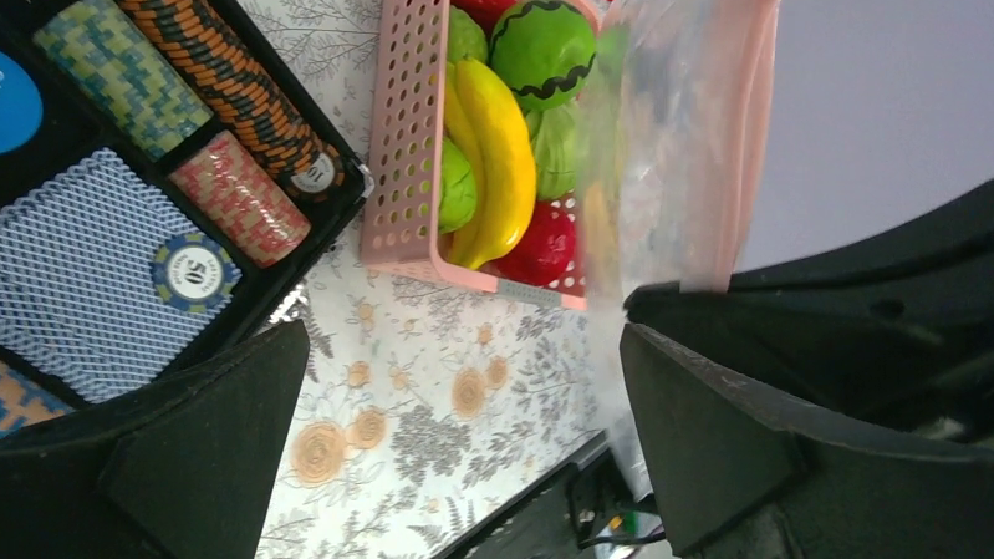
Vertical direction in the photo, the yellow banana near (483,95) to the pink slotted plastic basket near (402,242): down.
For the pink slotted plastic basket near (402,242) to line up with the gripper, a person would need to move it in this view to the right.
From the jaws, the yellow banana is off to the right as seen in the photo.
